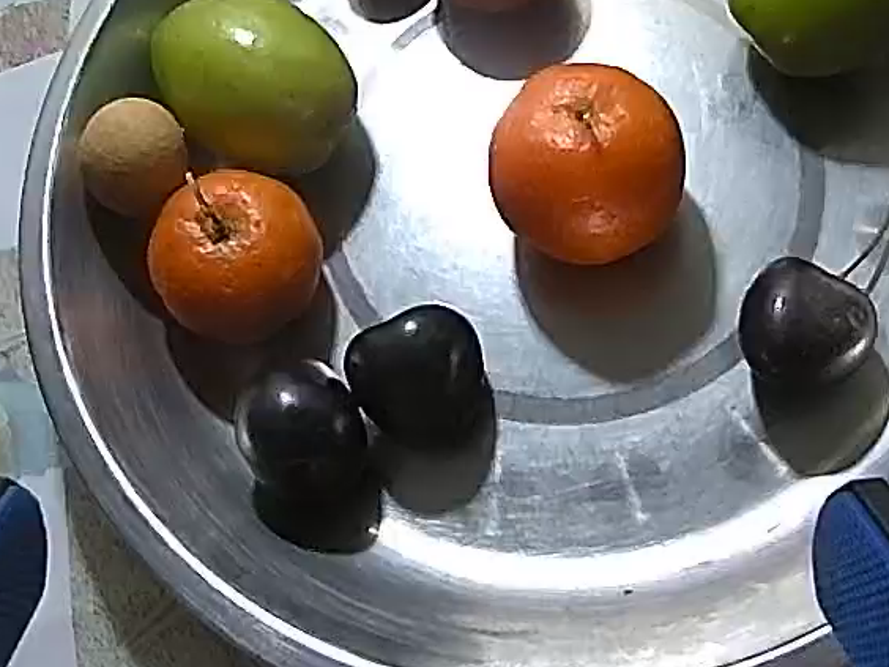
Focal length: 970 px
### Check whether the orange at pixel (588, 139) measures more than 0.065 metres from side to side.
no

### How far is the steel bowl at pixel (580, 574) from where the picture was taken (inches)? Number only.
6.9

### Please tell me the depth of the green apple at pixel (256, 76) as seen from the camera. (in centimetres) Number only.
20.5

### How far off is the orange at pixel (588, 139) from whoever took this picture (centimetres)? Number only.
17.9

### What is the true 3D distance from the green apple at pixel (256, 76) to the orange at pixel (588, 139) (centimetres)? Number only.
7.4

